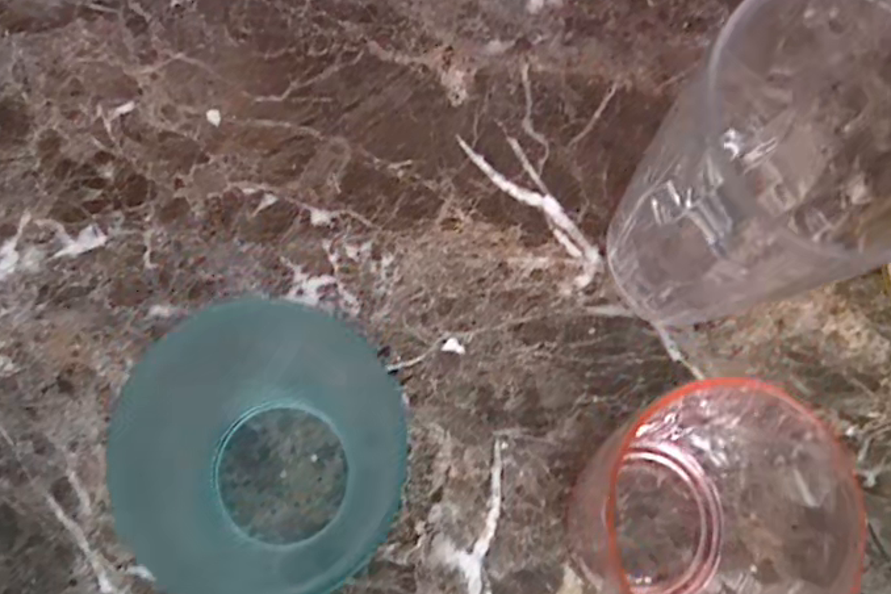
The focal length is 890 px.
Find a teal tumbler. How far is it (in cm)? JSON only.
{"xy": [256, 439], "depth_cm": 24.0}
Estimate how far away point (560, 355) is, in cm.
37.2
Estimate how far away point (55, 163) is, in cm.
36.5
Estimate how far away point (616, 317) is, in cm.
37.9
